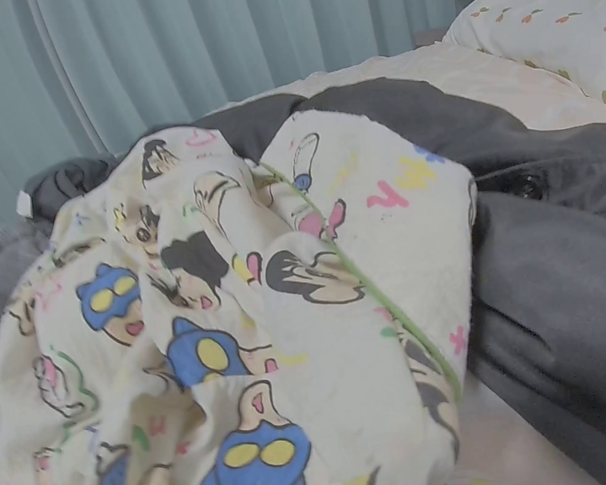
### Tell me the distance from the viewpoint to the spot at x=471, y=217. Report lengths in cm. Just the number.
8.5

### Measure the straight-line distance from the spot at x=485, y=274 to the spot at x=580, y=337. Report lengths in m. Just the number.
0.036

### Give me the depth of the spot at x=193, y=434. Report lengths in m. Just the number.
0.114

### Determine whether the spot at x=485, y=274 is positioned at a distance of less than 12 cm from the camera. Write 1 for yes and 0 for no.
1

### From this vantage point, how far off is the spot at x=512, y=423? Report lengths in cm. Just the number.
8.1

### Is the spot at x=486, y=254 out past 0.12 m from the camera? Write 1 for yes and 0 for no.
0

